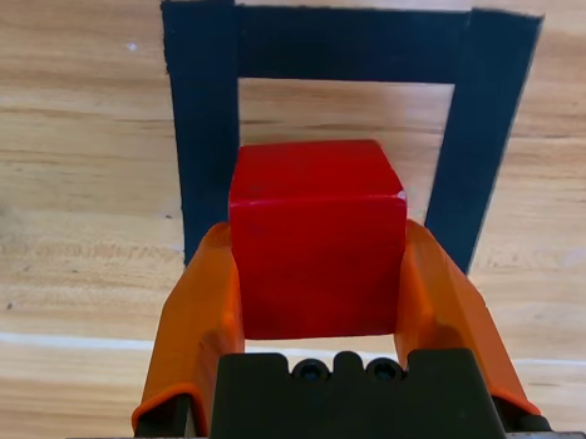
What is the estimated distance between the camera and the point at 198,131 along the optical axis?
151 mm

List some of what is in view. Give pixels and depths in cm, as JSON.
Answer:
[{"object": "red cube", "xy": [316, 226], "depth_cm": 11.0}]

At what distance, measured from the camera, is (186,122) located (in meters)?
0.15

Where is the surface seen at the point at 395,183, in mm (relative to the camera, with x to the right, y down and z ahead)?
(23, -8, 111)

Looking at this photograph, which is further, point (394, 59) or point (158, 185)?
point (158, 185)

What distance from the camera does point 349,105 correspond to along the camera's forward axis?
0.478ft

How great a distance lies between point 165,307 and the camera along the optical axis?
0.347 feet

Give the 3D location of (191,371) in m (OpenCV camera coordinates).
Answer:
(-0.018, 0.027, 0.089)

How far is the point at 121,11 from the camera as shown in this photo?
5.21 inches

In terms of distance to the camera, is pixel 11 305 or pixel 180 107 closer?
pixel 180 107

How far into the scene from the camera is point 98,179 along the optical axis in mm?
160

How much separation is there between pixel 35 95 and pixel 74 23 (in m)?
0.03

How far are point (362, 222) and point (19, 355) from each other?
17.3 cm

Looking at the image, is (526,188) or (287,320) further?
(526,188)

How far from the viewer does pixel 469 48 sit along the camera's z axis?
13.6 centimetres

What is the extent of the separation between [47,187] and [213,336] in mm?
99

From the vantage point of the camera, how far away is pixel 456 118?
14.7cm

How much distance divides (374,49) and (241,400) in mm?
102
